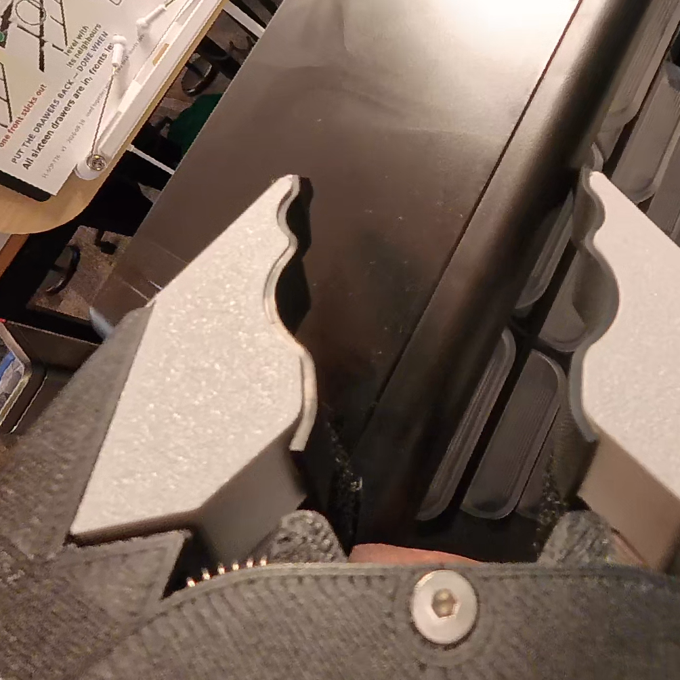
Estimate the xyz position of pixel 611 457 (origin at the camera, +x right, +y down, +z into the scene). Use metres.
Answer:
(0.034, 0.014, 0.067)

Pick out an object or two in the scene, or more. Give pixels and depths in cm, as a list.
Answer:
- black cabinet (462, 46): 14.8 cm

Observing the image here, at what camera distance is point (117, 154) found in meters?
0.425

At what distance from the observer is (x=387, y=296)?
0.141 m

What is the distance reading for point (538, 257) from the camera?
132 mm

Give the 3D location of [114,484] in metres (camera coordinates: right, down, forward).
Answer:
(-0.025, 0.016, 0.075)

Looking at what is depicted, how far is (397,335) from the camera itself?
0.135m

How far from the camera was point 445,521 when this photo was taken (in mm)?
160

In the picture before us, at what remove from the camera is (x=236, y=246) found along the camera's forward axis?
10.9cm

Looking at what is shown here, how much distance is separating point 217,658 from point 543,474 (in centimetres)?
18.1

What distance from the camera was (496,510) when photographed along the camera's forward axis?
182mm

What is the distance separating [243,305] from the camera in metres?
0.097
